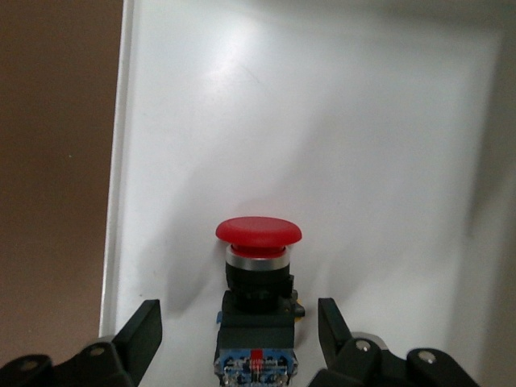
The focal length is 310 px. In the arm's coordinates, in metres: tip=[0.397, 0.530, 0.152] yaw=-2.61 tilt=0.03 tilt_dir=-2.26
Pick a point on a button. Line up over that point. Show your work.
Button: at (255, 302)
Spot straight below the gripper: (239, 308)
Error right in the picture ≈ 0.008 m
Error up in the picture ≈ 0.016 m
Picture right, in the arm's axes = (cos(yaw), sin(yaw)) = (cos(-2.61), sin(-2.61)) = (-0.862, -0.507)
Picture up, in the arm's axes = (-sin(yaw), cos(yaw)) = (0.507, -0.862)
Move = error right · picture right + error up · picture up = 0.008 · (-0.862, -0.507) + 0.016 · (0.507, -0.862) = (0.001, -0.018) m
New position = tip + move = (0.397, 0.530) + (0.001, -0.018) = (0.398, 0.512) m
Length of the move = √(0.001² + (-0.018)²) = 0.018 m
Lined up before the move (within 0.02 m)? 0.018 < 0.02, so yes
